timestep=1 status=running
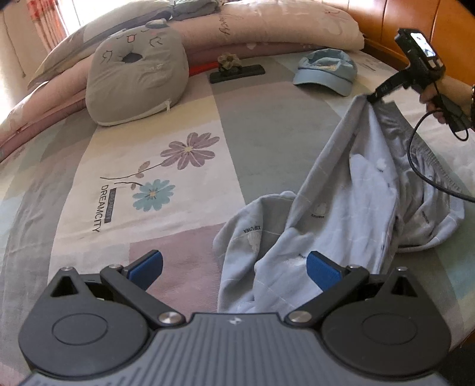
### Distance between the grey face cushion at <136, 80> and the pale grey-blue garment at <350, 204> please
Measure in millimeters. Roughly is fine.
541

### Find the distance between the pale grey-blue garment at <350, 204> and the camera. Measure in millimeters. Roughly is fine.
236

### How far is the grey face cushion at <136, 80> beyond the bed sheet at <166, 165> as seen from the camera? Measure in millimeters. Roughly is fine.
90

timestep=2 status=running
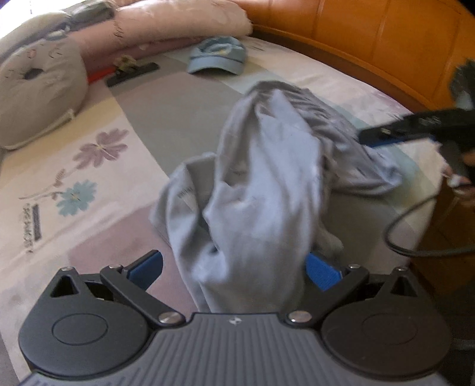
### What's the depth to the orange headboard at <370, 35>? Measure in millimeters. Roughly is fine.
493

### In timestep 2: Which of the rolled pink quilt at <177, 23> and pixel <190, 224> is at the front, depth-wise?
pixel <190, 224>

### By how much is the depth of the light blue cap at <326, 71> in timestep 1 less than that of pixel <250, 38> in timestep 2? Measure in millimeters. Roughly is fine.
363

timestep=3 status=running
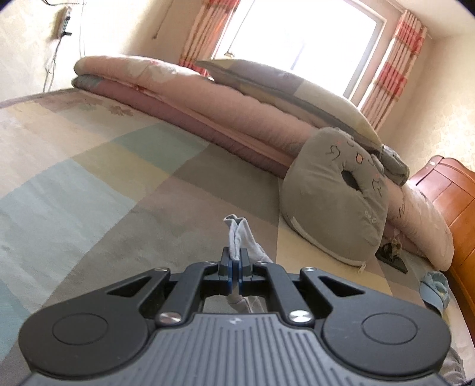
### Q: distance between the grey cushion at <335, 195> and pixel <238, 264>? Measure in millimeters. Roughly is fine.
404

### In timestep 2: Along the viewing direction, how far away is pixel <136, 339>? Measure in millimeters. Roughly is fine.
48

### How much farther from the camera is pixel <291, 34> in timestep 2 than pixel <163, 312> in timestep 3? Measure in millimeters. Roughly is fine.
651

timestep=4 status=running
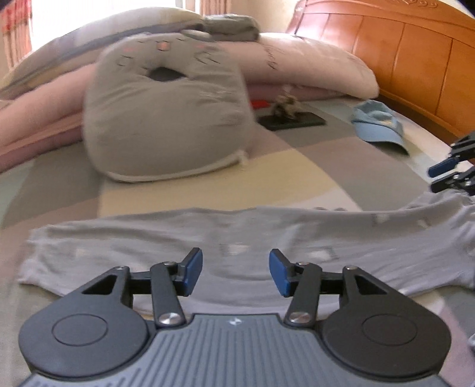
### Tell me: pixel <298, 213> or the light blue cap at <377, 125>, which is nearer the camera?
pixel <298, 213>

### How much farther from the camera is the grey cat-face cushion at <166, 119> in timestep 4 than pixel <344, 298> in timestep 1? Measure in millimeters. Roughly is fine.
237

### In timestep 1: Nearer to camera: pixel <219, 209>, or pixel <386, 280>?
pixel <386, 280>

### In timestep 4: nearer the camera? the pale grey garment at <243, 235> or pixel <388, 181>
pale grey garment at <243, 235>

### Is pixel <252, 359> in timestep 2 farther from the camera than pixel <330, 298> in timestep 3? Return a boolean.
false

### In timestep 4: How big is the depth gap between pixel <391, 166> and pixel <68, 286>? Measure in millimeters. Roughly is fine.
192

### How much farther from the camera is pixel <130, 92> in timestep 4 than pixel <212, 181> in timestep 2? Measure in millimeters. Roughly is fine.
46

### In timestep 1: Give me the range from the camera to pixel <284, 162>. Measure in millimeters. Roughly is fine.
334

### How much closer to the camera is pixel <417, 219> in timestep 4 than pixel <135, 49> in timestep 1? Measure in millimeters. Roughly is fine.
218

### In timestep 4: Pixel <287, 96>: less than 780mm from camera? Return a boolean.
true

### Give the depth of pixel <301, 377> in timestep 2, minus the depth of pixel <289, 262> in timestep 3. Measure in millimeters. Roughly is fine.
-326

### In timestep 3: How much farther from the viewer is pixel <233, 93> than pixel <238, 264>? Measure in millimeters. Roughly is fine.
500

